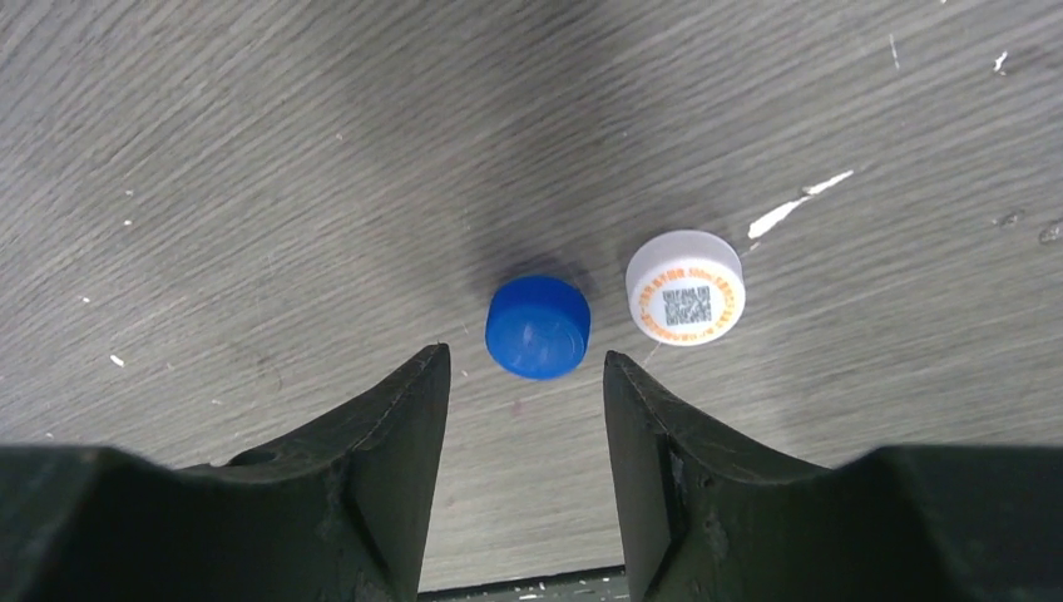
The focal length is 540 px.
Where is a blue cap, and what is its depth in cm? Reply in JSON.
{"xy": [540, 310], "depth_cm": 14.8}
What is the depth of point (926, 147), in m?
0.120
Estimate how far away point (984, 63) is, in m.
0.109
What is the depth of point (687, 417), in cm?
9.6
